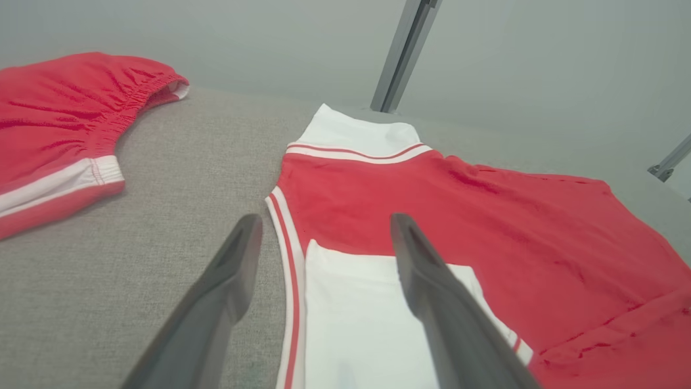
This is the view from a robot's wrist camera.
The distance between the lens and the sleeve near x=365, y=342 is 18.3 cm.
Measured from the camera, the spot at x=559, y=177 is 40.0 cm away.
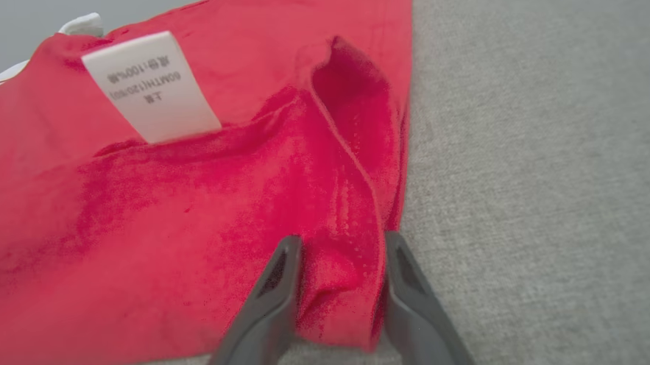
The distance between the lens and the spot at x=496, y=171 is 10.8 cm.
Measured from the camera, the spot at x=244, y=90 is 17.4 cm away.
